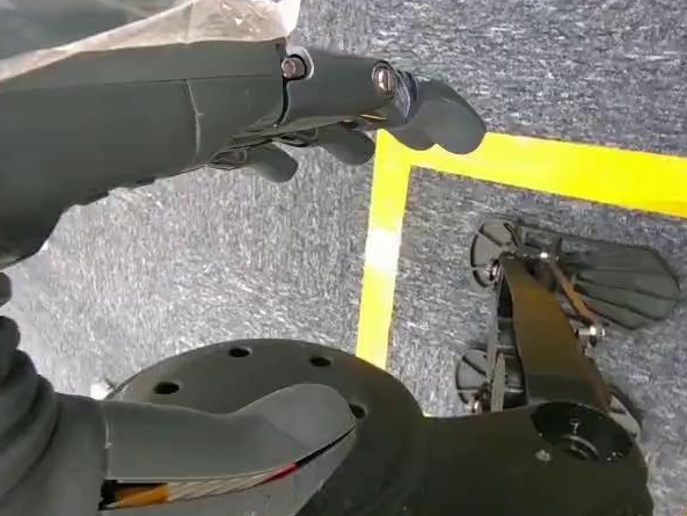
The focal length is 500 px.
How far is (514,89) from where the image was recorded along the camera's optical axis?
2.019 feet

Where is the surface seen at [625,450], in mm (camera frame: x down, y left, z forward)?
(98, -143, 245)

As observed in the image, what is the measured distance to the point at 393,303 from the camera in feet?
2.67

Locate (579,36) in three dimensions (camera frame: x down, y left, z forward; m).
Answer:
(-0.252, -0.269, 0.558)

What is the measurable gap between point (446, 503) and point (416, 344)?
24.07 inches

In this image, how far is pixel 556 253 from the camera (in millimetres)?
596

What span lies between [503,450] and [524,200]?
1.525 feet

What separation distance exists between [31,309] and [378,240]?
169.1 centimetres

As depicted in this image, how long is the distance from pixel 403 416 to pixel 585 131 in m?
0.52

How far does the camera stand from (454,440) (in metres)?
0.24

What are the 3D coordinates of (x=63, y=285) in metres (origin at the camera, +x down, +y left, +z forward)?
(0.094, 0.943, 1.681)

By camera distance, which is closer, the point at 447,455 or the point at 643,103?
the point at 447,455

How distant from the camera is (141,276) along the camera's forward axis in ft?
4.36

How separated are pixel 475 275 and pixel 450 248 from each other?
5.6cm

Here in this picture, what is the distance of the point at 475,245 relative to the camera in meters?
0.68

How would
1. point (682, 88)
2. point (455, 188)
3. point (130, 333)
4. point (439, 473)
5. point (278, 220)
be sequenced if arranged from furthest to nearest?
point (130, 333) > point (278, 220) > point (455, 188) > point (682, 88) > point (439, 473)

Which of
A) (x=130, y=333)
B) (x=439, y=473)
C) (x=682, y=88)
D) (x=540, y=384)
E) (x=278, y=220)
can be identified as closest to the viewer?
(x=439, y=473)

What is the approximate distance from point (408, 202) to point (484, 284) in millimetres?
170

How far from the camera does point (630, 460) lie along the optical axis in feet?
0.77

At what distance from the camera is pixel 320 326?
0.95 meters

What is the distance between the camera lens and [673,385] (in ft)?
1.88

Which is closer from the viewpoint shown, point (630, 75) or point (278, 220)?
point (630, 75)
